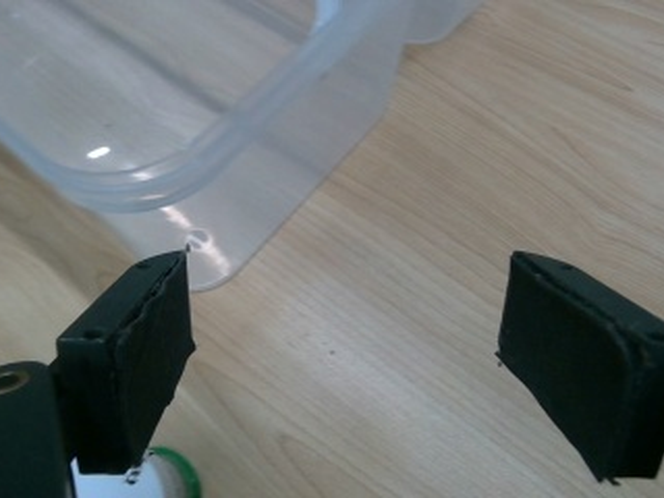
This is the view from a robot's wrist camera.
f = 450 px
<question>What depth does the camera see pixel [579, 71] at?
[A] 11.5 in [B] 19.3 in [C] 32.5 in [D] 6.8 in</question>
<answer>A</answer>
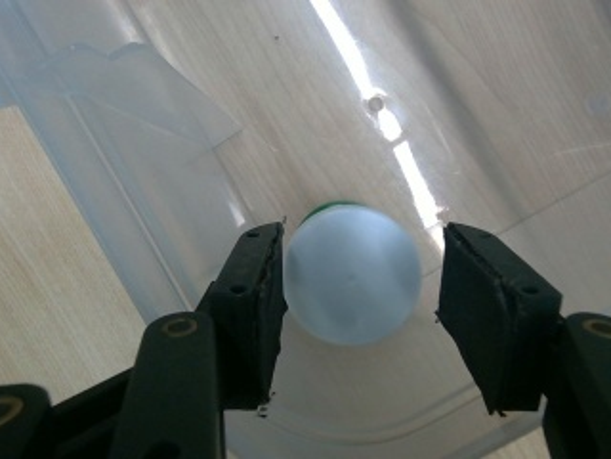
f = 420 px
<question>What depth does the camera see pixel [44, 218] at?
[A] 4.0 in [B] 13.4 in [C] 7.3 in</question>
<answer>C</answer>
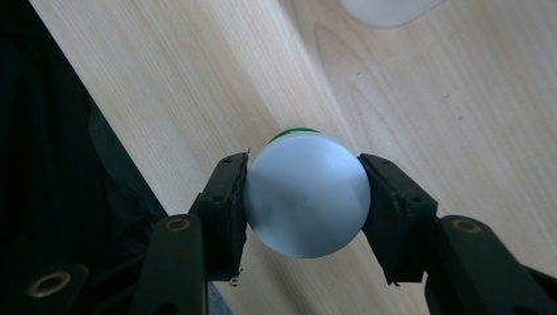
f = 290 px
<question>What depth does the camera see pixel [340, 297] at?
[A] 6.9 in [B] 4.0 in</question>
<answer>A</answer>
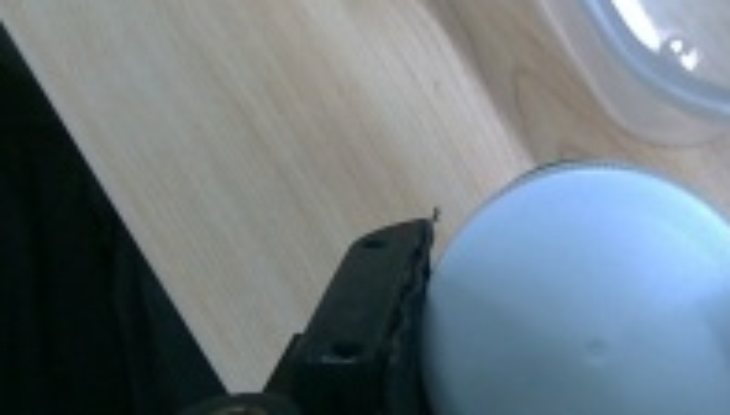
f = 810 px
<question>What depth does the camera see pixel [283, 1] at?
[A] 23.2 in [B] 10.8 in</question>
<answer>B</answer>
